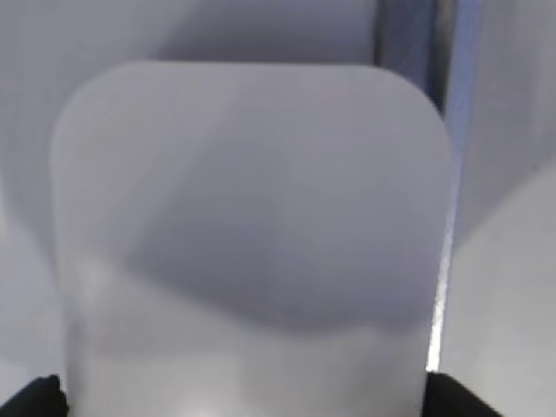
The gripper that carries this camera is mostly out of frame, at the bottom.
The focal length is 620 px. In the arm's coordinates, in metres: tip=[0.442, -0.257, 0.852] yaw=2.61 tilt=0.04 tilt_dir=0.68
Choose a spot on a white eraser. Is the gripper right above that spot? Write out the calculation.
White eraser: at (246, 320)
Spot straight below the gripper: (236, 414)
Gap right in the picture ≈ 0.001 m
Gap up in the picture ≈ 0.026 m
Picture right, in the arm's axes = (cos(yaw), sin(yaw)) = (cos(2.61), sin(2.61)) = (-0.862, 0.507)
Picture up, in the arm's axes = (-sin(yaw), cos(yaw)) = (-0.507, -0.862)
Move = gap right · picture right + gap up · picture up = 0.001 · (-0.862, 0.507) + 0.026 · (-0.507, -0.862) = (-0.014, -0.022) m
New position = tip + move = (0.442, -0.257) + (-0.014, -0.022) = (0.428, -0.279) m
Distance to move = √((-0.014)² + (-0.022)²) = 0.026 m
Lined up (within 0.02 m)? 0.026 ≥ 0.02, so no
